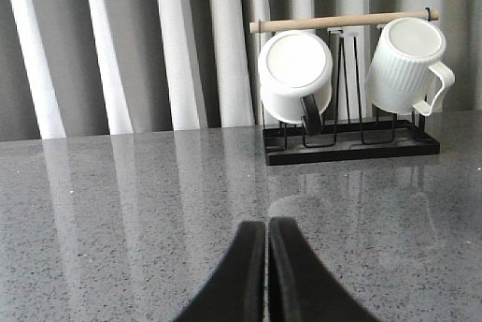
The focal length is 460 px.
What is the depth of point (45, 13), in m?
0.74
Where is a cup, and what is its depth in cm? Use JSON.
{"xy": [404, 67], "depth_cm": 54.4}
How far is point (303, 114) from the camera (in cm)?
56.8
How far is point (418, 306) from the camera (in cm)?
31.1
